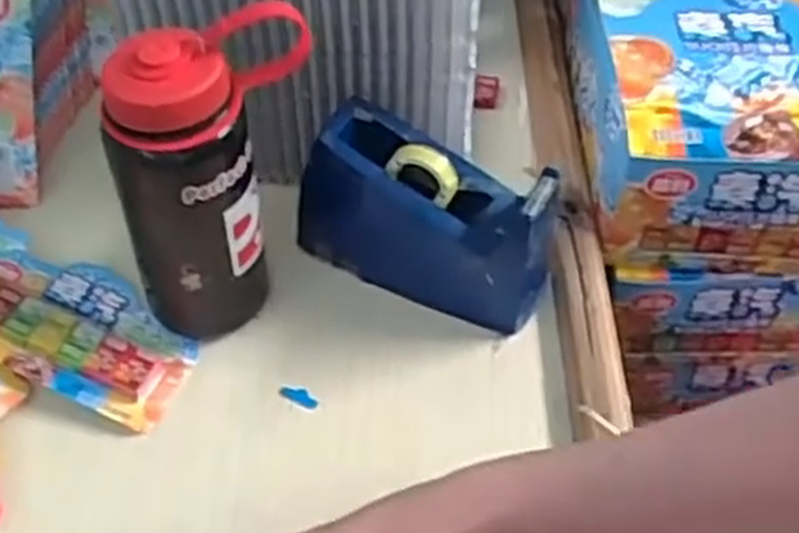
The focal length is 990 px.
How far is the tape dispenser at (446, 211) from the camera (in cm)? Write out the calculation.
Edges: (303, 171), (548, 260)
Real size ≈ 14.1 cm
Size in the image = √((548 − 303)² + (260 − 171)²) = 261 px
Distance from the camera = focal length × real size ÷ size in the image = 990 × 14.1 ÷ 261 = 53.5 cm
